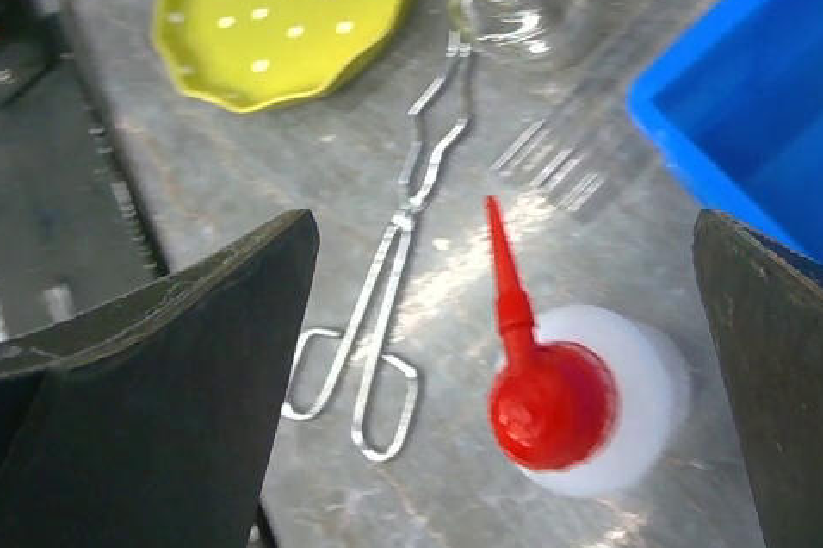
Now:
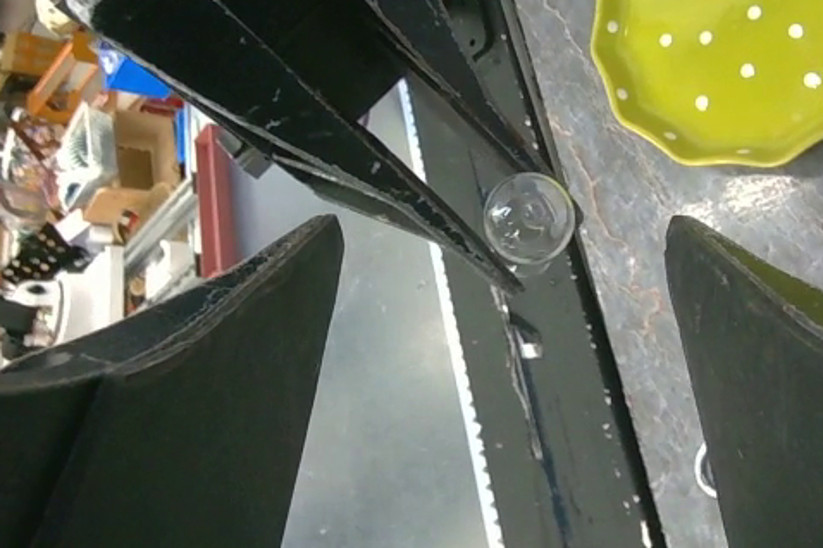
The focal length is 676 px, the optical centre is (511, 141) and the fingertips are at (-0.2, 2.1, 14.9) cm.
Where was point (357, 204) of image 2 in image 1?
out of view
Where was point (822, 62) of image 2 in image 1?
[348, 13]
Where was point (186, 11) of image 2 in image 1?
out of view
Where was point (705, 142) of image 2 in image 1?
[261, 93]
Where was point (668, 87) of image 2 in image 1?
[229, 59]
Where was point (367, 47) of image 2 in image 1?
out of view
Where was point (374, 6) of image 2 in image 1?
out of view
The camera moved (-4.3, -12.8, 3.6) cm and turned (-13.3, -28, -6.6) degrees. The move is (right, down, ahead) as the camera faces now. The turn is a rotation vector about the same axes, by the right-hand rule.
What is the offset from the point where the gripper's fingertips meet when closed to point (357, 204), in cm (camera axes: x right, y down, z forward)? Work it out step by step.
In image 1: out of view, so can't triangulate
Depth by eye ≈ 20.3 cm
Right of the camera = (x - centre x) × depth / focal length = (357 - 511) × 20.3 / 676 = -4.6 cm
Down from the camera = (y - centre y) × depth / focal length = (204 - 141) × 20.3 / 676 = 1.9 cm
Offset = (right, down, depth) - fingertips = (-4.6, 1.9, 20.3) - (-0.2, 2.1, 14.9) = (-4.4, -0.2, 5.4) cm
Between the fingers? no
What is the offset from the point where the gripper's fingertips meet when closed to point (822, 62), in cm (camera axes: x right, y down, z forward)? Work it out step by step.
In image 1: (348, 13)
Lens distortion: small
Without the rotation = (348, 13) rotated by (13.3, 28, 6.6) degrees = (714, -165)
Shift in y = -165 - 62 = -227 px
Pixels from centre = -165 - 141 = -306 px
Depth = (focal length × move down - pixels from centre × move ahead) / shift = (676 × (-12.8) - (-306) × 3.6) / (-227) = (-8652.8 - (-1101.6)) / (-227) = -7551.2 / (-227) = 33.3 cm
Right of the camera = (x - centre x) × depth / focal length = (822 - 511) × 33.3 / 676 = 15.3 cm
Down from the camera = (y - centre y) × depth / focal length = (62 - 141) × 33.3 / 676 = -3.9 cm
Offset = (right, down, depth) - fingertips = (15.3, -3.9, 33.3) - (-0.2, 2.1, 14.9) = (15.5, -6.0, 18.4) cm
Between the fingers? no
